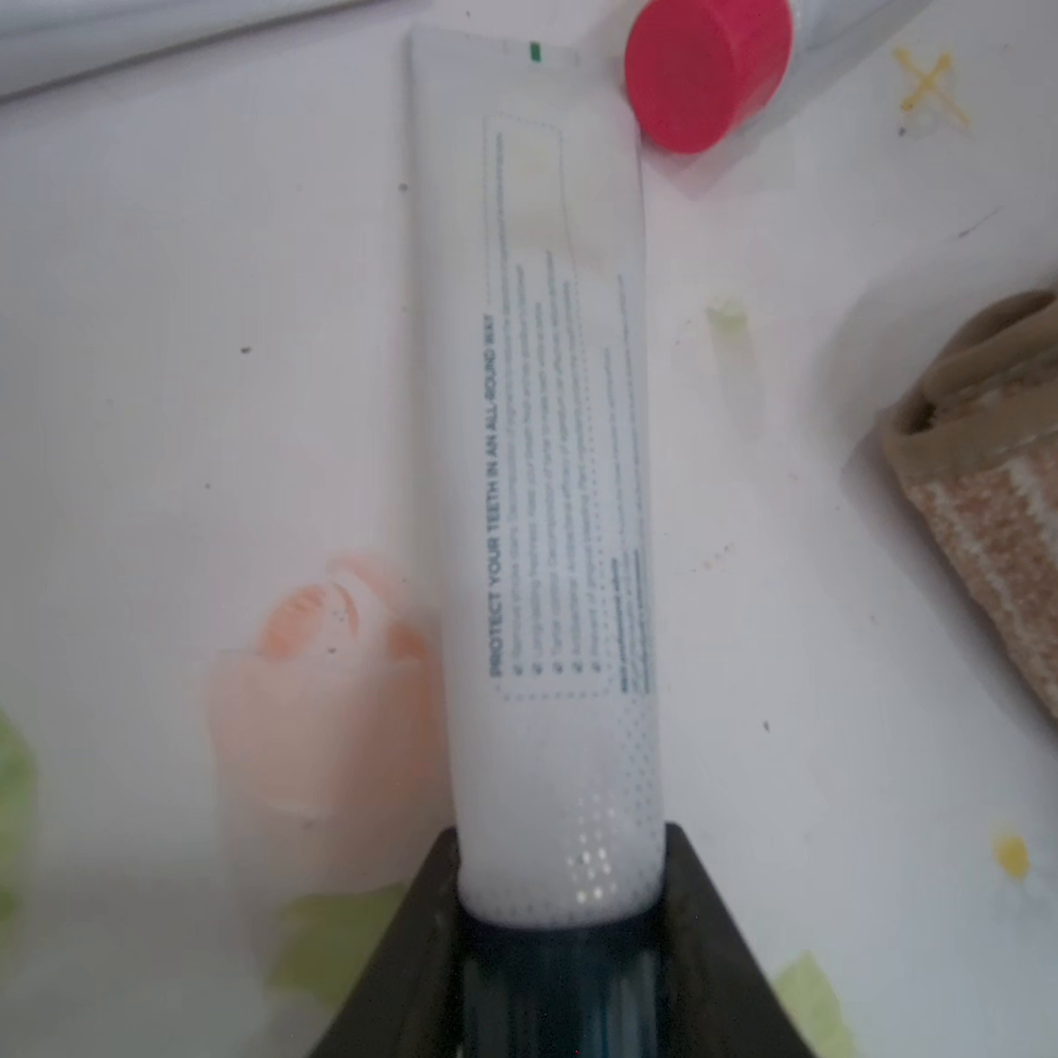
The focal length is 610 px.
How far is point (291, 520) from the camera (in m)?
0.101
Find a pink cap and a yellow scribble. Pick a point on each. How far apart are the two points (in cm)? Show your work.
Pink cap: pixel (706, 50), depth ≈ 11.2 cm
Yellow scribble: pixel (929, 80), depth ≈ 14.8 cm
Offset across the image ≈ 6.6 cm
Depth offset = 14.8 - 11.2 = 3.6 cm
Straight-line distance = sqrt(offset across the image^2 + depth offset^2) = sqrt(6.6^2 + 3.6^2) = 7.5 cm
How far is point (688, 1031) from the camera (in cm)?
6.8
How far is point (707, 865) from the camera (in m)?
0.105
